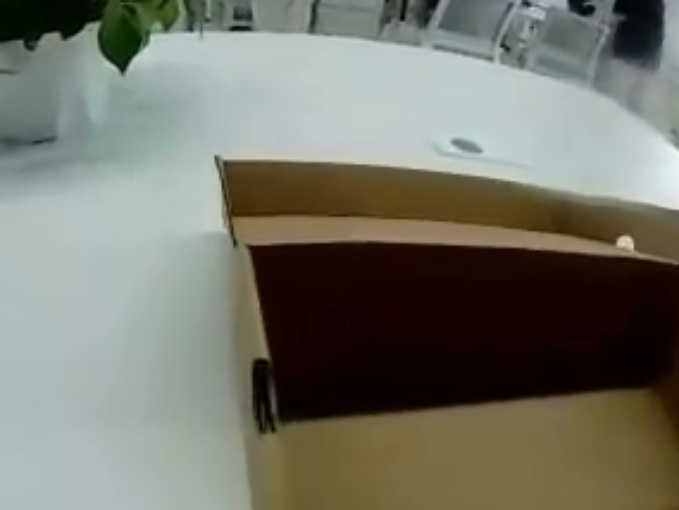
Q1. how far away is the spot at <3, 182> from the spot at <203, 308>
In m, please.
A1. 0.285 m

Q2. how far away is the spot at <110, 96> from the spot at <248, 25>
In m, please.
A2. 2.422 m

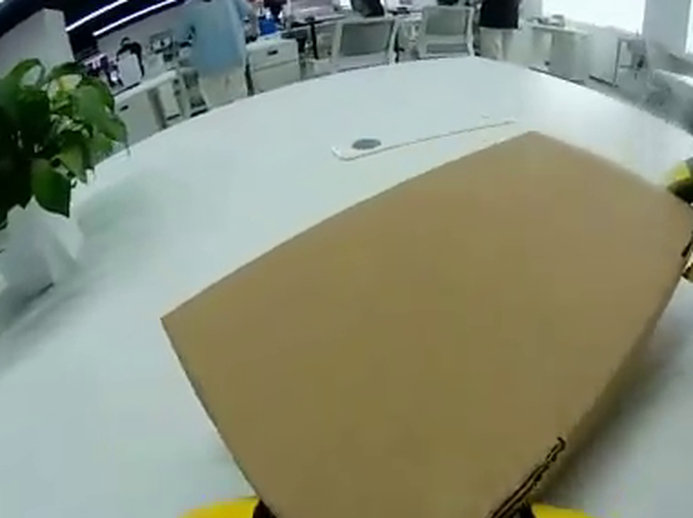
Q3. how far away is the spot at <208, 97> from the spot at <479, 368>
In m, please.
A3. 2.841 m

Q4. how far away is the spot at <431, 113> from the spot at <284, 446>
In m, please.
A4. 0.611 m

